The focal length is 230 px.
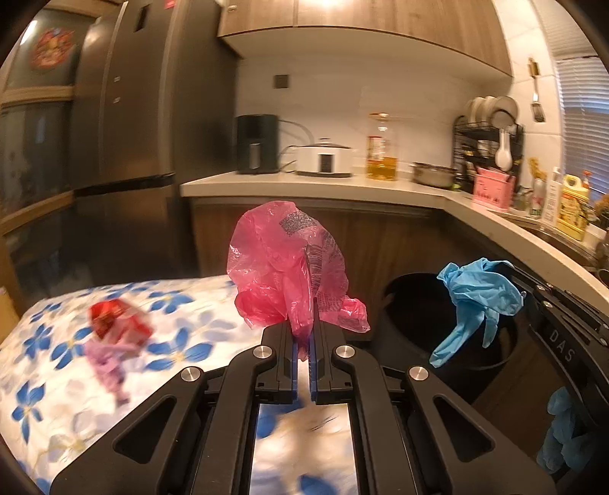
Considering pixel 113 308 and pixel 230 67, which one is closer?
pixel 113 308

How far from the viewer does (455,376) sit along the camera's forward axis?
7.01 inches

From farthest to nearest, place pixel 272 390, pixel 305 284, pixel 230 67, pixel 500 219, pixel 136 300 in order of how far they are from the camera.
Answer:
pixel 230 67 → pixel 500 219 → pixel 136 300 → pixel 305 284 → pixel 272 390

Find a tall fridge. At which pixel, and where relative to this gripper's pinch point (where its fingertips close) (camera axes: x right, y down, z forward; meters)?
(126,126), offset (-0.664, -0.496, 0.473)

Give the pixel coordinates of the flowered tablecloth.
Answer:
(50, 381)

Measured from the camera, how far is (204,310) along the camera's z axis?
0.38 meters

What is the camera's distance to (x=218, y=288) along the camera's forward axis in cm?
47.5

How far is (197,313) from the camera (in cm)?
37.1

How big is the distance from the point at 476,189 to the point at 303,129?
3.063 feet

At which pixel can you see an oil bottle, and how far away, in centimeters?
[381, 149], 100.2 centimeters

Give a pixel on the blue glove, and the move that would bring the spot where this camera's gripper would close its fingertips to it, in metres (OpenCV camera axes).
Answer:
[476,297], offset (0.131, 0.002, 0.009)

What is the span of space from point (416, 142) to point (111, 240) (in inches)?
65.81

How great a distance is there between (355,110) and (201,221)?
1.00 meters

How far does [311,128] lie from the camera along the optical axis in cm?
119.1

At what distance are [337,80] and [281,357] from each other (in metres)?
1.42

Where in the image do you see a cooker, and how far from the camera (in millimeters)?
(324,158), 954 millimeters

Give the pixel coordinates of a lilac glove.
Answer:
[109,362]

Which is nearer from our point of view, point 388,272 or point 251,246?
point 251,246

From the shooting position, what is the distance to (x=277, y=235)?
0.456ft

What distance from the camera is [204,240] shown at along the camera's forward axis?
905 mm

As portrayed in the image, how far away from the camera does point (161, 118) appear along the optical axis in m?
0.61

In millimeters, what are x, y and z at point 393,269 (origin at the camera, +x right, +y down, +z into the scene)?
(352, 79, 870)

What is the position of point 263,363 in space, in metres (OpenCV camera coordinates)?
(-0.013, 0.039, 0.073)
